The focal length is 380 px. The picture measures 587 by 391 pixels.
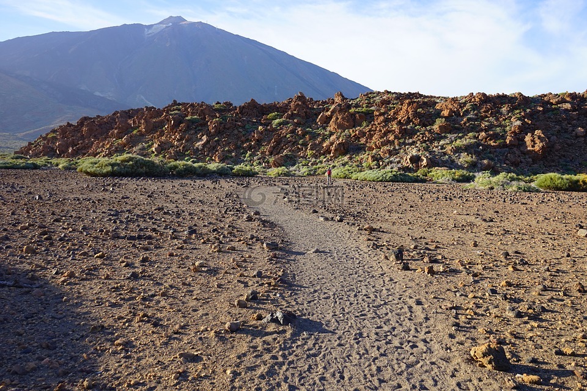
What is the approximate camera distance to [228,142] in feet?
111

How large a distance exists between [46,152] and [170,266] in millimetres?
40344

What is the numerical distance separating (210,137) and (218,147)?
1.75 metres

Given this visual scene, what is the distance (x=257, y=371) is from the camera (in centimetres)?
316

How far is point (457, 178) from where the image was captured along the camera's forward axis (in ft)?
67.6

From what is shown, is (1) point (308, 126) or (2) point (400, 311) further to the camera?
(1) point (308, 126)

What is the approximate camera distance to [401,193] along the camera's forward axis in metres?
15.3

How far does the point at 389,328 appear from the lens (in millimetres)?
3953

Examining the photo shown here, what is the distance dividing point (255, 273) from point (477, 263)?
350cm

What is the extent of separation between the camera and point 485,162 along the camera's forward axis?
22922 millimetres

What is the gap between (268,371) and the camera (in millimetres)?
3162

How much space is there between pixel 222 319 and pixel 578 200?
14039 millimetres

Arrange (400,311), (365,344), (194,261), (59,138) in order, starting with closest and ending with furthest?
(365,344), (400,311), (194,261), (59,138)

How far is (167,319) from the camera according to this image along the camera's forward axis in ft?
13.1

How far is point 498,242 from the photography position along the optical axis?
292 inches

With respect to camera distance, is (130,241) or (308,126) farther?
(308,126)

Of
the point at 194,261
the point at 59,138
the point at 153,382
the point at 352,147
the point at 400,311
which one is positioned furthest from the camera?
the point at 59,138

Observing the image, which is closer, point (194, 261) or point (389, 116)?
point (194, 261)

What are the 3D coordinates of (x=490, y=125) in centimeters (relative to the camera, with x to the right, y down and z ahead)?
(1394, -495, 2703)

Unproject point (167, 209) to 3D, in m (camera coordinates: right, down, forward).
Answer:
(-3.45, 0.39, 10.45)

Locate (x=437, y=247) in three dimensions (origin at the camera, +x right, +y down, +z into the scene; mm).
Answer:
(2665, 956, 7078)

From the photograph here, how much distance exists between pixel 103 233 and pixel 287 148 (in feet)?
83.0

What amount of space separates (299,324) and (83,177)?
19.3m
